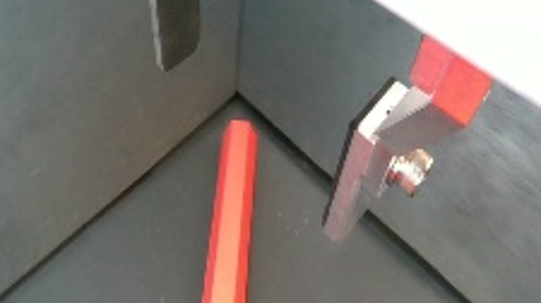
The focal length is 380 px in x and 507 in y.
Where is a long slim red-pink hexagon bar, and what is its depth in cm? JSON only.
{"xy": [229, 227], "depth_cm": 30.6}
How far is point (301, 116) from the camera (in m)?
0.371
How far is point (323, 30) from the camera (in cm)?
36.1
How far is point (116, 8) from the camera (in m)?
0.339
